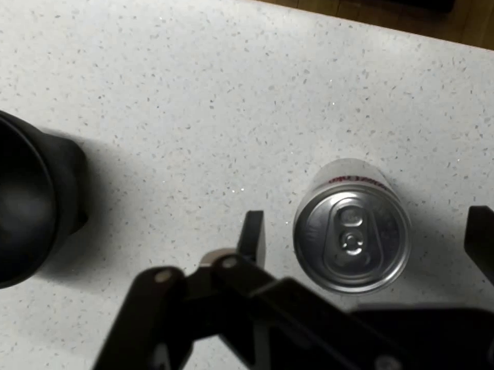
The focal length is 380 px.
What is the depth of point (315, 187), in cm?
18.1
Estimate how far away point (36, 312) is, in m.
0.321
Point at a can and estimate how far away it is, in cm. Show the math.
Position in the image: (352, 224)
Opposite edges: (293, 226), (410, 226)
Span in pixels = 410 − 293 = 117 px
Real span ≈ 5.3 cm
Distance = focal length × real span / span in pixels = 380 × 5.3 / 117 = 17.2 cm
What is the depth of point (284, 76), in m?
0.268
